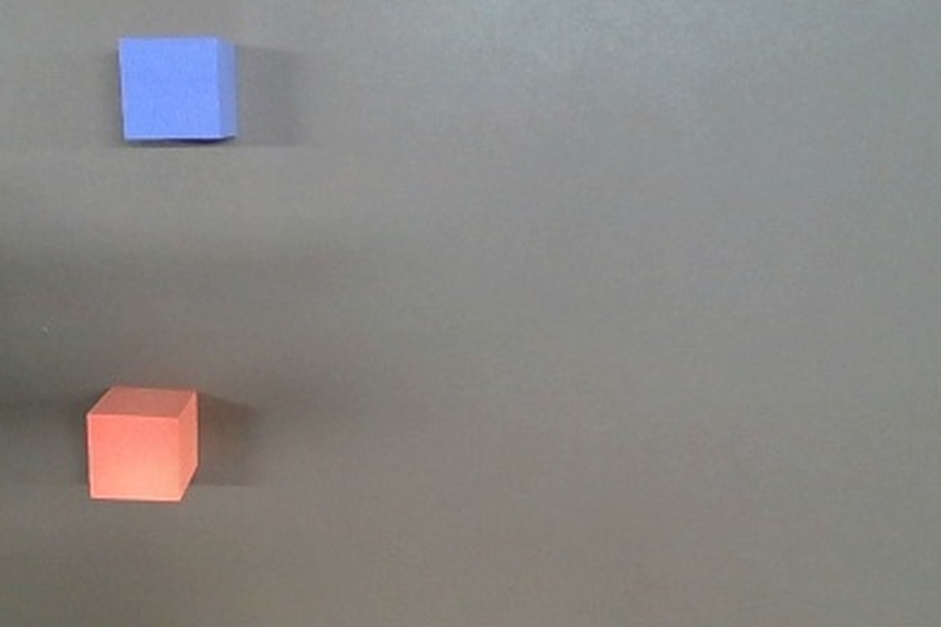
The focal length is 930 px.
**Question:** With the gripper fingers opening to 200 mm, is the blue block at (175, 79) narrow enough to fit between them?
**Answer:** yes

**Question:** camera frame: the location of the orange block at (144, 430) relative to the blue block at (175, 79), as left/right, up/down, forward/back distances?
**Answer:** left by 32 mm; down by 220 mm; forward by 52 mm

